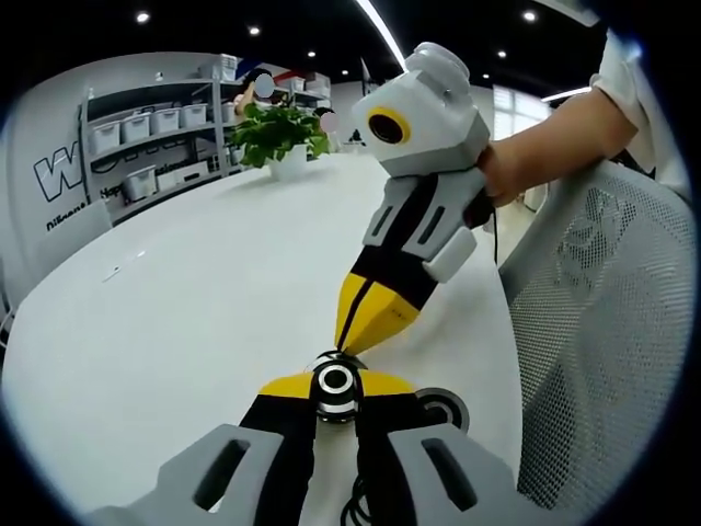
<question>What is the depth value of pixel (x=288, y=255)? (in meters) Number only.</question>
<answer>0.290</answer>
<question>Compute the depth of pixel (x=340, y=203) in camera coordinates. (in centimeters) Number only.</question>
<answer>48.3</answer>
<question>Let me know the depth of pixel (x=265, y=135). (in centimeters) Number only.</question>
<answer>65.6</answer>
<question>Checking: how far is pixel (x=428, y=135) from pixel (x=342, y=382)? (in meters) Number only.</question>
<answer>0.150</answer>
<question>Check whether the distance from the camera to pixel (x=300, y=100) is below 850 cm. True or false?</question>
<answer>true</answer>
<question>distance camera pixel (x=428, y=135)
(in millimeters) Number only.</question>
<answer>109</answer>
